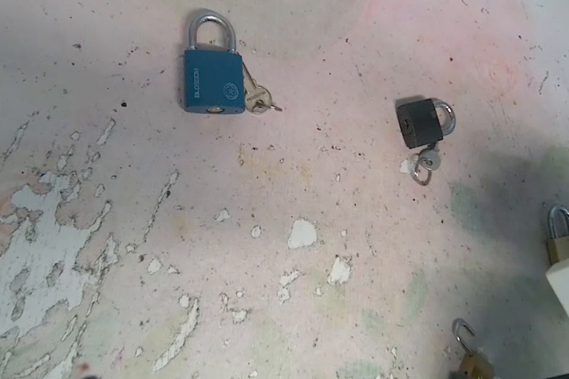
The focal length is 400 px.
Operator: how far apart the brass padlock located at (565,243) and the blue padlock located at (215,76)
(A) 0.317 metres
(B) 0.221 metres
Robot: A
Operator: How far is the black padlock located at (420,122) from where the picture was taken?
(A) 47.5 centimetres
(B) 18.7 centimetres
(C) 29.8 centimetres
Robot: C
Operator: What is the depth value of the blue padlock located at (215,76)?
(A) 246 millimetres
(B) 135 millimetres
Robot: A
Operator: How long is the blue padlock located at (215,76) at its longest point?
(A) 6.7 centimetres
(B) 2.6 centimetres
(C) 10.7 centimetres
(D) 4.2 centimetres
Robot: A
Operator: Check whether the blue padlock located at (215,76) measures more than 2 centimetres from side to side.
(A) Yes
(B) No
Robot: A
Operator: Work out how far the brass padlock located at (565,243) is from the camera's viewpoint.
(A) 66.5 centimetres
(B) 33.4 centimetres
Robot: B
